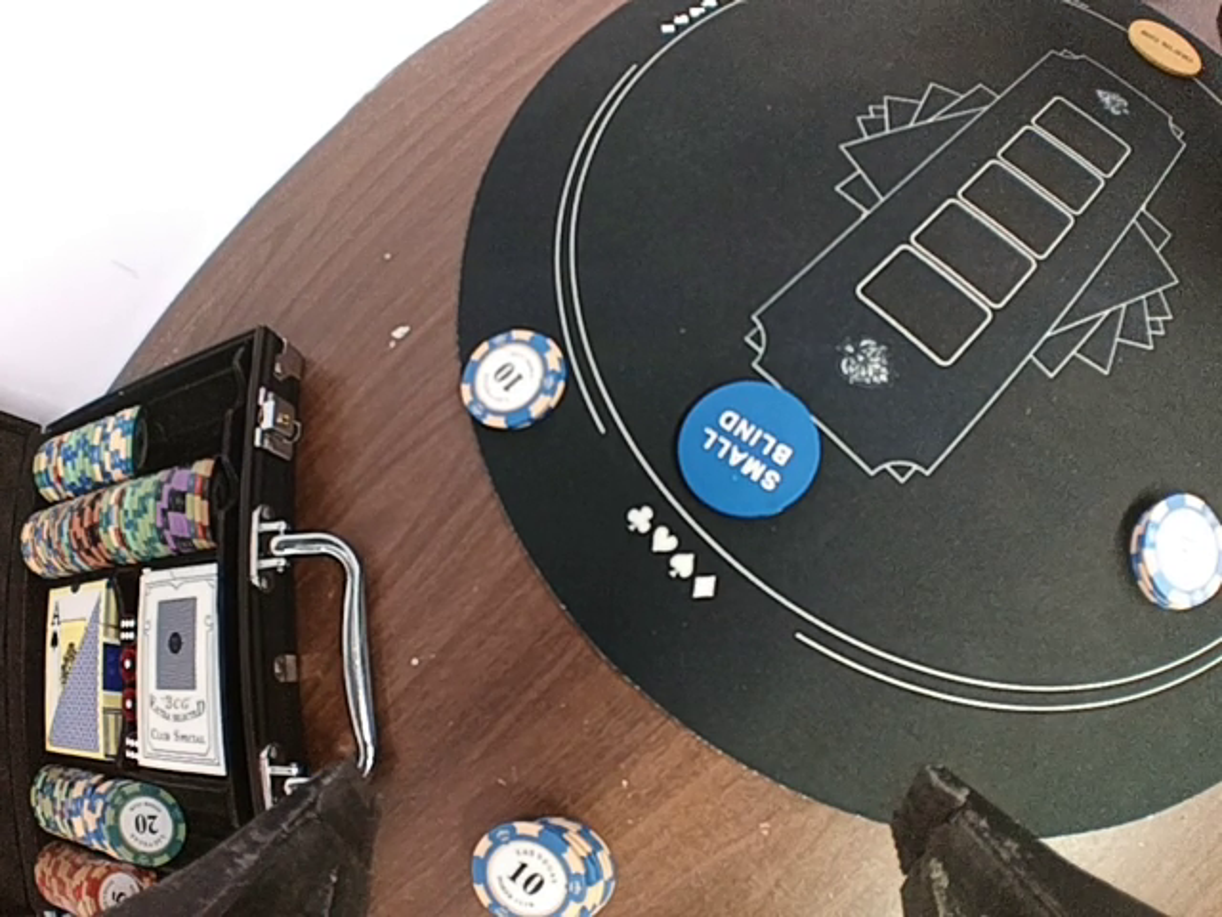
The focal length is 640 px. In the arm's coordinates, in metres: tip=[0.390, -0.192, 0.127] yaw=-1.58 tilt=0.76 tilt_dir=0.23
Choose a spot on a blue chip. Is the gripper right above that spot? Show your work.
Blue chip: pixel (749, 438)
Going straight down, the gripper lands at: (709, 743)
Offset right in the image ≈ 0.016 m
Offset up in the image ≈ 0.102 m
Image right, in the arm's axes = (cos(yaw), sin(yaw)) = (cos(-1.58), sin(-1.58)) = (-0.009, -1.000)
Image up, in the arm's axes = (-sin(yaw), cos(yaw)) = (1.000, -0.009)
Move = offset right × image right + offset up × image up = 0.016 × (-0.009, -1.000) + 0.102 × (1.000, -0.009) = (0.102, -0.017) m
New position = tip + move = (0.390, -0.192) + (0.102, -0.017) = (0.492, -0.209) m
Length of the move = √(0.102² + (-0.017)²) = 0.103 m
Lined up (within 0.02 m)? 0.103 ≥ 0.02, so no
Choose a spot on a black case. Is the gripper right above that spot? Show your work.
Black case: pixel (256, 373)
Going straight down, the gripper lands at: (709, 743)
Offset right in the image ≈ -0.183 m
Offset up in the image ≈ 0.137 m
Image right, in the arm's axes = (cos(yaw), sin(yaw)) = (cos(-1.58), sin(-1.58)) = (-0.009, -1.000)
Image up, in the arm's axes = (-sin(yaw), cos(yaw)) = (1.000, -0.009)
Move = offset right × image right + offset up × image up = -0.183 × (-0.009, -1.000) + 0.137 × (1.000, -0.009) = (0.139, 0.182) m
New position = tip + move = (0.390, -0.192) + (0.139, 0.182) = (0.529, -0.010) m
Length of the move = √(0.139² + 0.182²) = 0.229 m
Lined up (within 0.02 m)? 0.229 ≥ 0.02, so no
